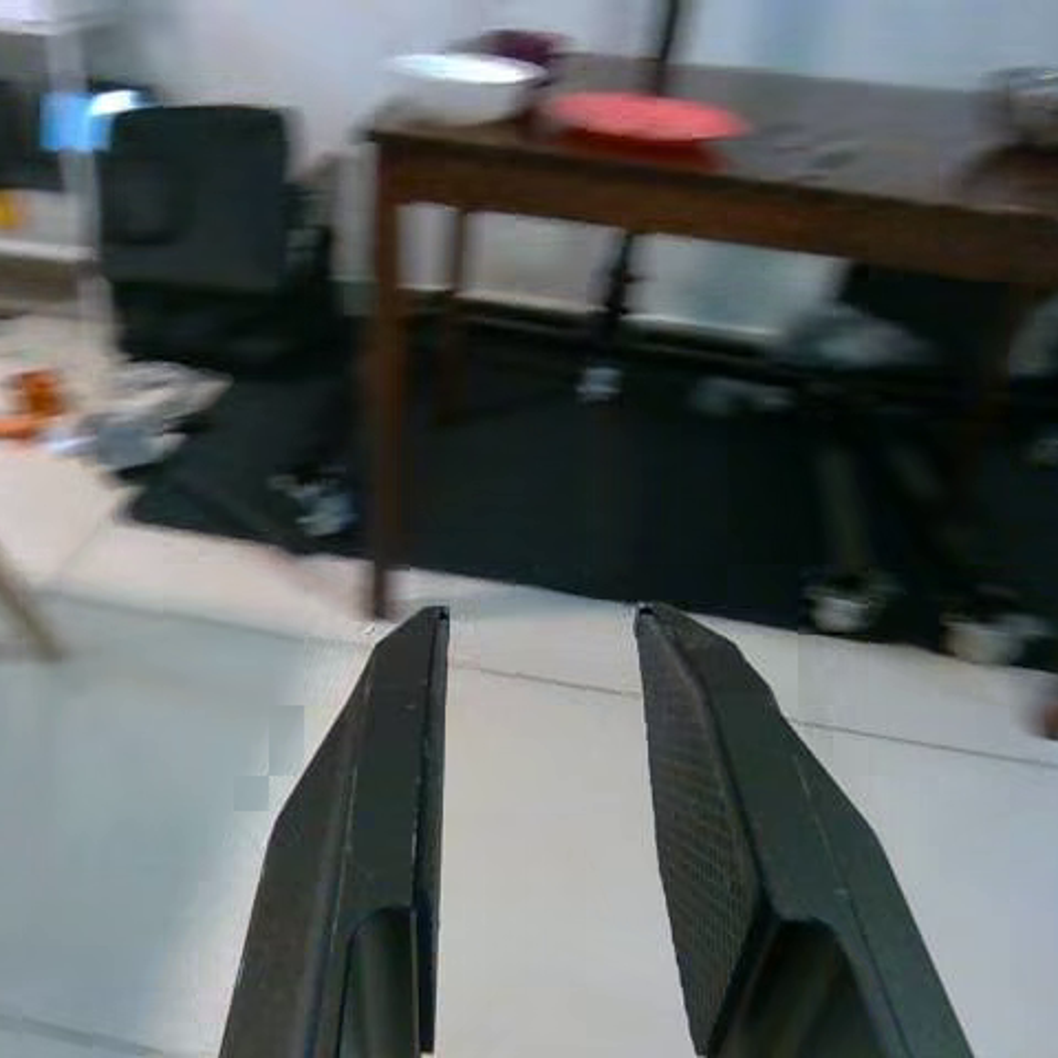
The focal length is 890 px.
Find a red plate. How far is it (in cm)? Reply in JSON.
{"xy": [613, 115], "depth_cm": 90.8}
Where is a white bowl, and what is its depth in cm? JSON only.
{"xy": [452, 87], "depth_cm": 89.0}
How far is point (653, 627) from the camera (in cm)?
10.4
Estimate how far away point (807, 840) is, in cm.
6.8
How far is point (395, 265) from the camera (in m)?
0.921
